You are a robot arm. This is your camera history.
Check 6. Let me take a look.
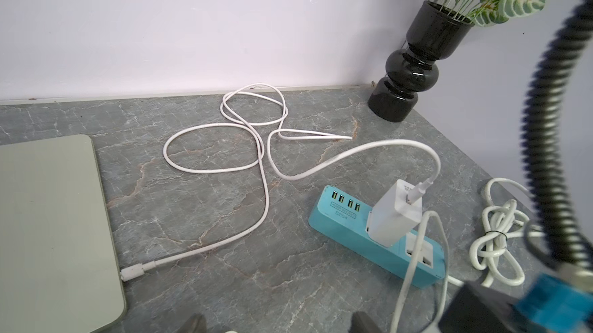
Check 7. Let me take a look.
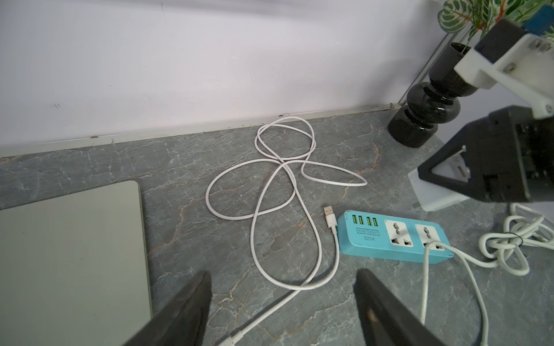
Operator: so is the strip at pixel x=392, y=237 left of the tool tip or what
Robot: no
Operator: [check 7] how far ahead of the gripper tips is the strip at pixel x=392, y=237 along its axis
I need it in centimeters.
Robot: 13.8
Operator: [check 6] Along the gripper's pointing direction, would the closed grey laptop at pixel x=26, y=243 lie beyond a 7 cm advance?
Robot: yes
